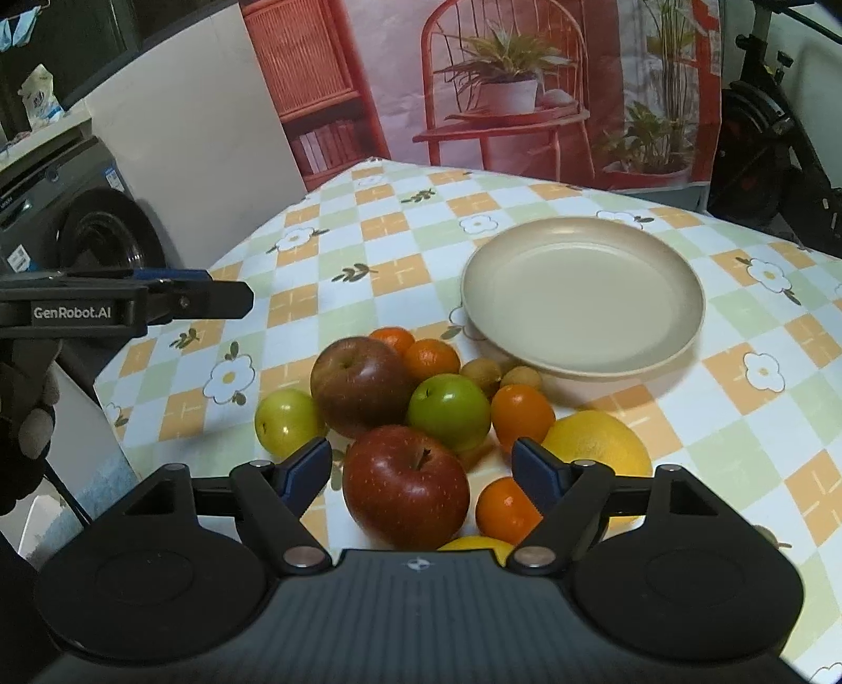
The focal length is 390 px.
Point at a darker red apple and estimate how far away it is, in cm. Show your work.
Pixel: (361, 383)
Edge pixels: (318, 407), (403, 364)
Span in the image = sqrt((403 - 318)**2 + (407 - 364)**2) = 95 px
Real span ~ 5.6 cm
Distance from the camera = focal length * real span / span in the image = 390 * 5.6 / 95 = 23.0 cm
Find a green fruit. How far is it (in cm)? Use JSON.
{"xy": [288, 419], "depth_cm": 23.1}
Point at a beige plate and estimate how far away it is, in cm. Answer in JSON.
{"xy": [577, 295], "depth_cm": 29.8}
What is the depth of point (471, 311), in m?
0.29
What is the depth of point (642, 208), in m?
0.39
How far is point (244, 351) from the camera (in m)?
0.34
